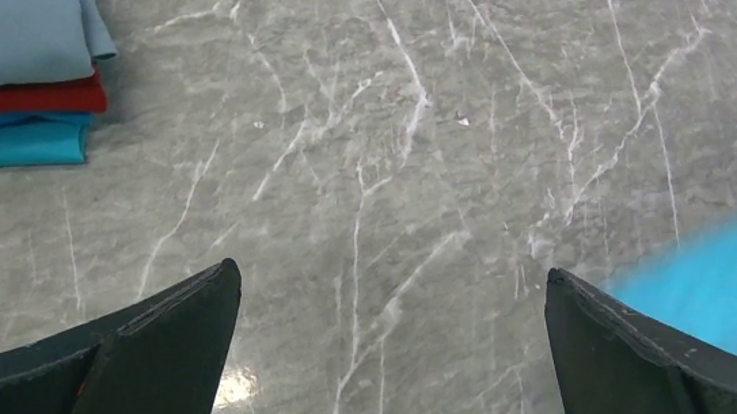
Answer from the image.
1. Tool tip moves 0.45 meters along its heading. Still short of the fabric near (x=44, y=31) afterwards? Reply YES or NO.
NO
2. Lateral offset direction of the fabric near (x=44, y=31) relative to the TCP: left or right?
left
